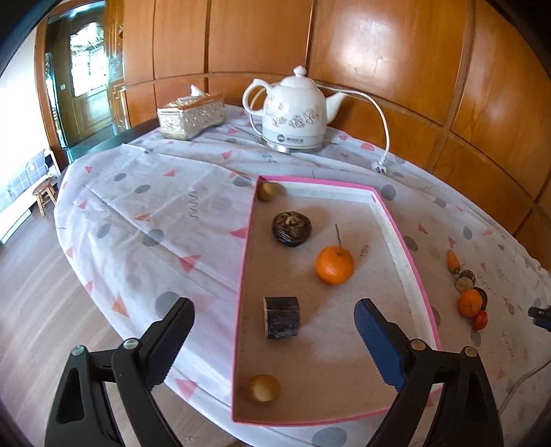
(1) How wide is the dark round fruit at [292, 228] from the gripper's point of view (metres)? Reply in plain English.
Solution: For the dark round fruit at [292, 228], the width is 0.047 m.
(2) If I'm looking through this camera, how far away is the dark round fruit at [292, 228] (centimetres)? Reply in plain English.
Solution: The distance from the camera to the dark round fruit at [292, 228] is 23.8 cm.
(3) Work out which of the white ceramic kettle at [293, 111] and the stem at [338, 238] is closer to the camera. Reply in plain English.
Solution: Looking at the white ceramic kettle at [293, 111] and the stem at [338, 238], what sits nearer the lens is the stem.
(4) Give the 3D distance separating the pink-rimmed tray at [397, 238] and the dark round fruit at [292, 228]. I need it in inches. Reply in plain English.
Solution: The Euclidean distance from the pink-rimmed tray at [397, 238] to the dark round fruit at [292, 228] measures 5.5 in.
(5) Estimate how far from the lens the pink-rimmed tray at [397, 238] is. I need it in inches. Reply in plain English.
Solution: The pink-rimmed tray at [397, 238] lies at roughly 9.4 in from the camera.
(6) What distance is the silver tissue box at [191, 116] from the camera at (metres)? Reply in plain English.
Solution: The range from the camera to the silver tissue box at [191, 116] is 0.446 m.
